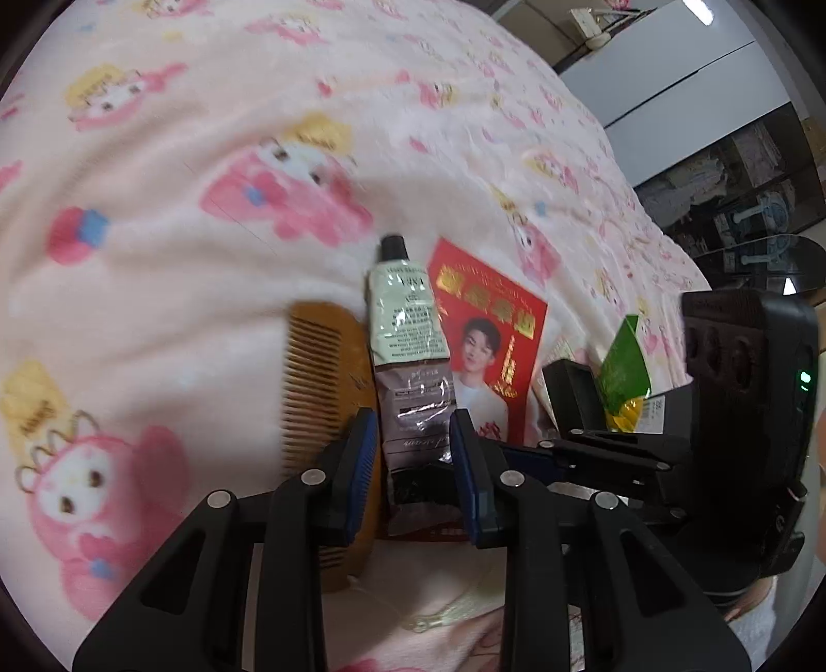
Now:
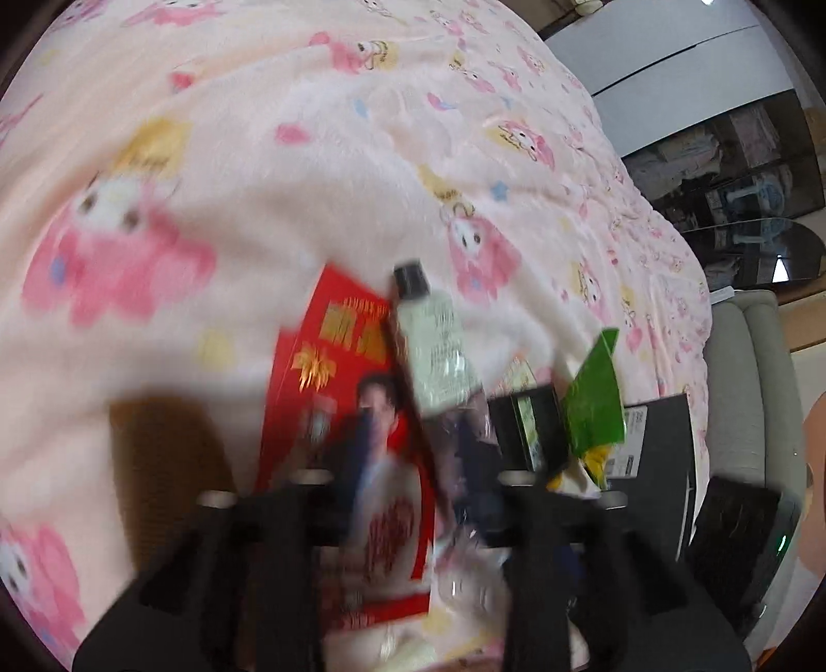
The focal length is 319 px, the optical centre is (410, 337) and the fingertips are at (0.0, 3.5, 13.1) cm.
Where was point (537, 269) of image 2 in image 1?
[572, 270]
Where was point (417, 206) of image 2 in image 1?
[494, 210]
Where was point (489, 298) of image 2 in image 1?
[541, 286]
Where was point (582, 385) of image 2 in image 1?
[613, 362]
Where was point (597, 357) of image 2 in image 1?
[623, 339]
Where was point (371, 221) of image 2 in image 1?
[473, 213]
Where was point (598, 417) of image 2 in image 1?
[629, 382]
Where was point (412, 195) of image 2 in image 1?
[492, 201]
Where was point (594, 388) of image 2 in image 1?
[624, 363]
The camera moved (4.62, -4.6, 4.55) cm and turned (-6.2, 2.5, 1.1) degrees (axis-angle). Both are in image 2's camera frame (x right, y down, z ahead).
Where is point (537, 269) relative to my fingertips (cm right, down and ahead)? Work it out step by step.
In image 1: (572, 270)
Lens distortion: too large to triangulate
Depth ≈ 23.6 cm
Right of the camera ≈ 10.1 cm
Down from the camera ≈ -5.5 cm
Offset = (right, down, depth) − fingertips = (10.1, -5.5, 23.6) − (0.0, 3.5, 13.1) = (10.1, -9.0, 10.5) cm
Would the fingertips close on that exact spot? no
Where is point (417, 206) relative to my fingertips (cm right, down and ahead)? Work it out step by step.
In image 1: (494, 210)
Lens distortion: too large to triangulate
Depth ≈ 15.8 cm
Right of the camera ≈ 0.4 cm
Down from the camera ≈ -6.9 cm
Offset = (right, down, depth) − fingertips = (0.4, -6.9, 15.8) − (0.0, 3.5, 13.1) = (0.4, -10.4, 2.7) cm
Would the fingertips close on that exact spot? no
